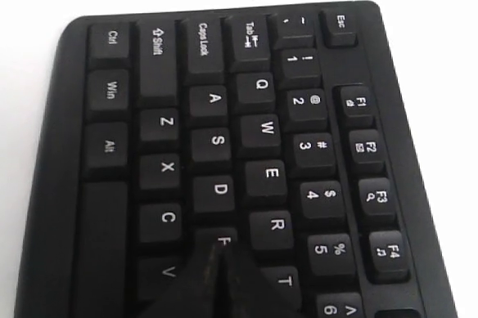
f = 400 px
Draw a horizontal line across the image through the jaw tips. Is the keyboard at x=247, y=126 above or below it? In the image, the keyboard at x=247, y=126 is above the jaw tips.
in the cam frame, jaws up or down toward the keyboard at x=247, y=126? Up, in the image.
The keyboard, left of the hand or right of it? I'm going with right.
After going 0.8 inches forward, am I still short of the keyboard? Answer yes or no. yes
